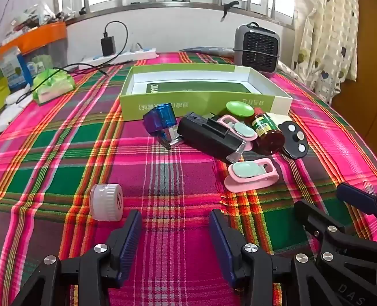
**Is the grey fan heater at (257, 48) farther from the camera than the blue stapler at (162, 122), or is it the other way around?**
the grey fan heater

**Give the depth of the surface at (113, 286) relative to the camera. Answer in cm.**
5.5 centimetres

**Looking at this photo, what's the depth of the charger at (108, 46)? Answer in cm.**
44.6 centimetres

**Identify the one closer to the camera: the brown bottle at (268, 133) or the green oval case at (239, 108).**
the brown bottle

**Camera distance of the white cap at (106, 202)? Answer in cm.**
10.2 centimetres

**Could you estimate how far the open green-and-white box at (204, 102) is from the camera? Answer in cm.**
21.0 centimetres

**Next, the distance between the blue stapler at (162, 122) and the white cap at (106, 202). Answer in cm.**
8.4 centimetres

